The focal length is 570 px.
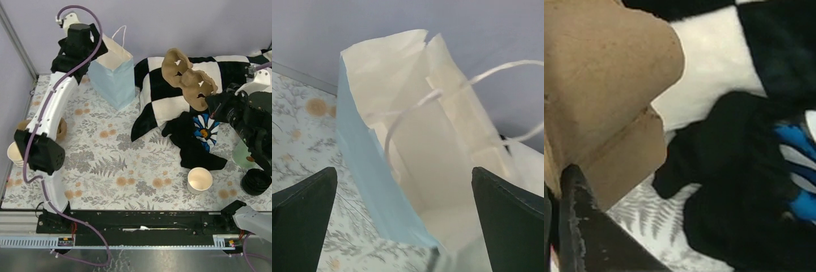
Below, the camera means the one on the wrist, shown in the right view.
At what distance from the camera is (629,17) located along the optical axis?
0.514 ft

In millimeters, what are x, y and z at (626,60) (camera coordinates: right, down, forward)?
(-14, -20, 148)

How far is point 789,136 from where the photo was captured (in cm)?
45.6

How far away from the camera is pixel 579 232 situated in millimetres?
96

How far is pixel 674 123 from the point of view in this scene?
1.672ft

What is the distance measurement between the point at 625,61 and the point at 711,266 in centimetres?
41.2

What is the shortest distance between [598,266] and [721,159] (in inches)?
14.97

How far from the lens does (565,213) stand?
10.8 centimetres

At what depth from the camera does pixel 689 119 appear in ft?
1.658

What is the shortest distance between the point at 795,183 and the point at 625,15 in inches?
14.40

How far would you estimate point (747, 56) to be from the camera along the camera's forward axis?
0.443 meters

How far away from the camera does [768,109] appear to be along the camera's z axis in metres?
0.456

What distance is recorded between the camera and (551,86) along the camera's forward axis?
127 millimetres

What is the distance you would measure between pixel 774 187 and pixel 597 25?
0.327 metres

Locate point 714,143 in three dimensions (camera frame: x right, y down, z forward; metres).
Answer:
(0.024, 0.005, 0.458)

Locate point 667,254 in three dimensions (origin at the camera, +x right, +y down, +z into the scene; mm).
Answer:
(-14, 111, 548)
